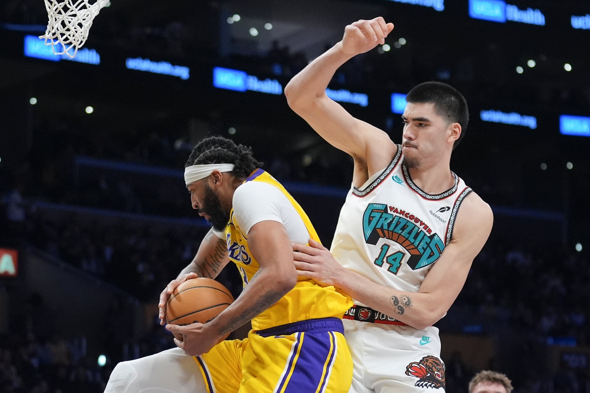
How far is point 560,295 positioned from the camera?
1474 inches

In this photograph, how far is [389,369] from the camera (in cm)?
747

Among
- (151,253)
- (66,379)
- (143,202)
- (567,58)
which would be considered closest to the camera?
(66,379)

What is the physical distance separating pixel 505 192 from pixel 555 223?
202cm

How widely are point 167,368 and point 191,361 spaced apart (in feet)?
0.46

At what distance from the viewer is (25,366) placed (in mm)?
21820

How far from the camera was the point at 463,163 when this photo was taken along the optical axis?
169ft

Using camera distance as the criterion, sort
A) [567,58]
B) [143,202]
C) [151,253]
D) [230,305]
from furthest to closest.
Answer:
[567,58] > [143,202] > [151,253] > [230,305]

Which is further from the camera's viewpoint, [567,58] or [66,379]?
[567,58]

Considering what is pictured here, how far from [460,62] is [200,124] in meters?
12.1

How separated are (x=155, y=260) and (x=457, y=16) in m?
13.3

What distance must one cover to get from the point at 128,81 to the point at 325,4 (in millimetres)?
11315

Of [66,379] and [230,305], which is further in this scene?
[66,379]

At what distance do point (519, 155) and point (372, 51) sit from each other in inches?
259

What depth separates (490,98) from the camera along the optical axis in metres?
42.2

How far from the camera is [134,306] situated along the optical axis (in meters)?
27.4

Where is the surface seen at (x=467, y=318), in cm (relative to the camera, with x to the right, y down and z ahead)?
(406, 289, 3403)

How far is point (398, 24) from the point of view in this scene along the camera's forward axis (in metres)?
46.4

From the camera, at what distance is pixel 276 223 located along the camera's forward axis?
672 cm

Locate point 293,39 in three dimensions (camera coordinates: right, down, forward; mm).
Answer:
(-44, -5338, 48894)

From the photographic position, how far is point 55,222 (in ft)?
102

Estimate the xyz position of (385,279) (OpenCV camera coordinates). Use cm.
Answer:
(49, 45, 778)

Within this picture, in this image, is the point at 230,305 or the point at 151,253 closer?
the point at 230,305
